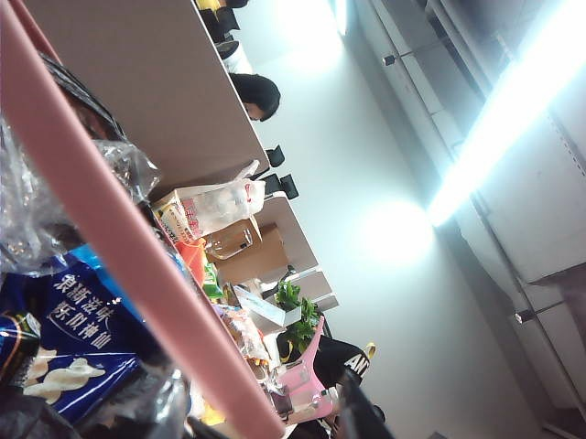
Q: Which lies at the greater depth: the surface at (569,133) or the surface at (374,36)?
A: The surface at (374,36)
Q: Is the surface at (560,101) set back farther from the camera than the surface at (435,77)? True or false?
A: False
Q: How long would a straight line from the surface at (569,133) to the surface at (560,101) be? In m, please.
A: Roughly 0.20 m
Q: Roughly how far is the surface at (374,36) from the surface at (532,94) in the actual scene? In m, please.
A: Roughly 3.27 m
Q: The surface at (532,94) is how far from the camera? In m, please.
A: Roughly 2.73 m
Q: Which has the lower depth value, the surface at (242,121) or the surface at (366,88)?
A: The surface at (242,121)
